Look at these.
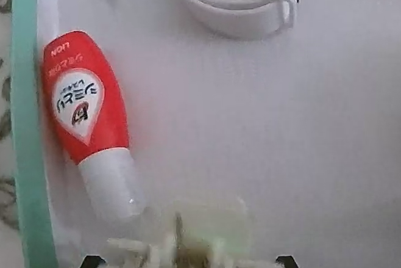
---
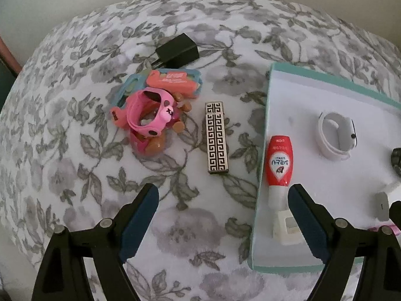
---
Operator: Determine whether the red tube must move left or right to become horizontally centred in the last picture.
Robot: Left
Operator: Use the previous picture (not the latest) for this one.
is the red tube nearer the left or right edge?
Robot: Left
